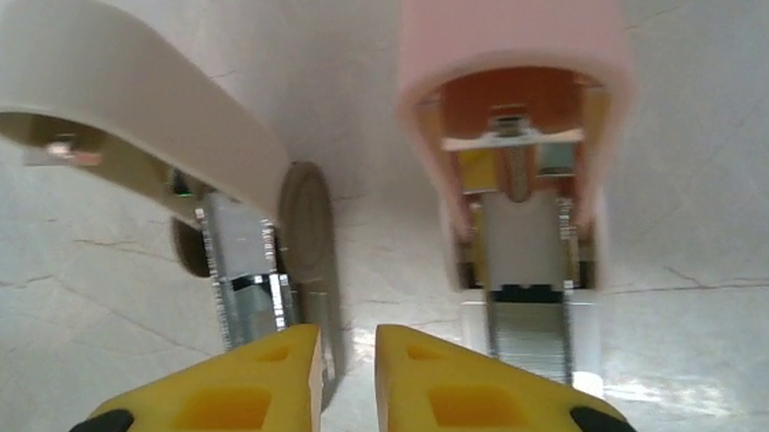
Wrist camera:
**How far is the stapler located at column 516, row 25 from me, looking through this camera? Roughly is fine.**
4 cm

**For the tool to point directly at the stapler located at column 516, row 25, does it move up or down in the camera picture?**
Up

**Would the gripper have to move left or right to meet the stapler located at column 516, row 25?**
Right

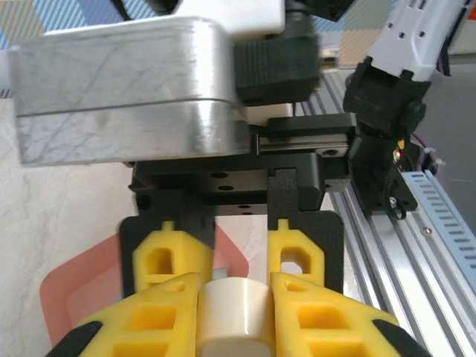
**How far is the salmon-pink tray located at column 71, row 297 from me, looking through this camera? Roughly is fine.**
31 cm

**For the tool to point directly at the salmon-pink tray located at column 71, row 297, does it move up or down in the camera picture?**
Down

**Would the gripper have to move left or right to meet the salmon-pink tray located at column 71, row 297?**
Left

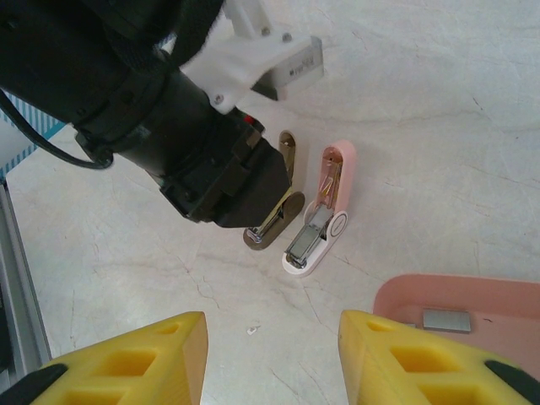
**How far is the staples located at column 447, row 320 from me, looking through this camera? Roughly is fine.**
21 cm

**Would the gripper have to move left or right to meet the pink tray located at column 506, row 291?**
Right

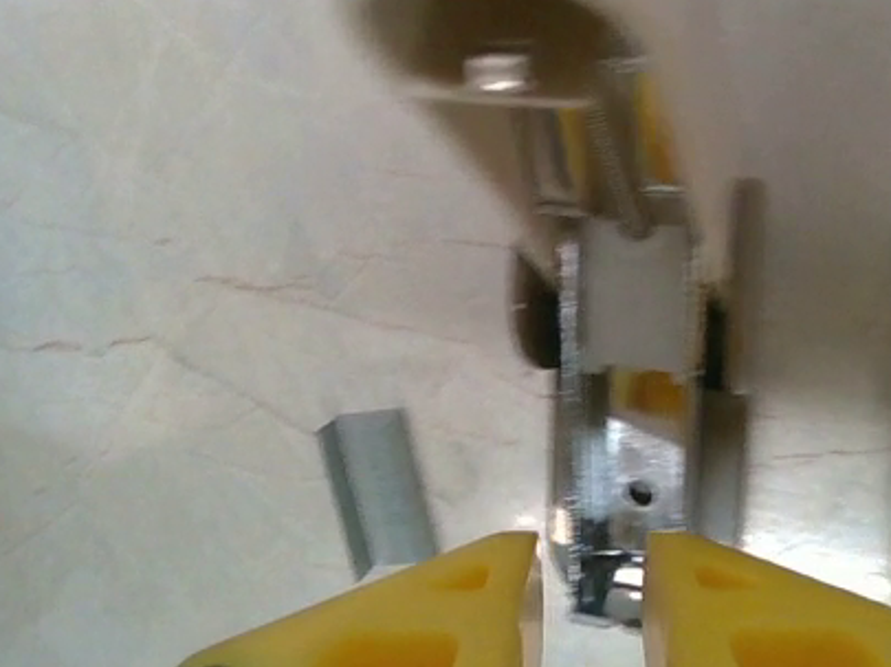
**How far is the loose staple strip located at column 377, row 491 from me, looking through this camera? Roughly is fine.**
14 cm

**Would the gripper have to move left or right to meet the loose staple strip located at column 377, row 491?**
Left

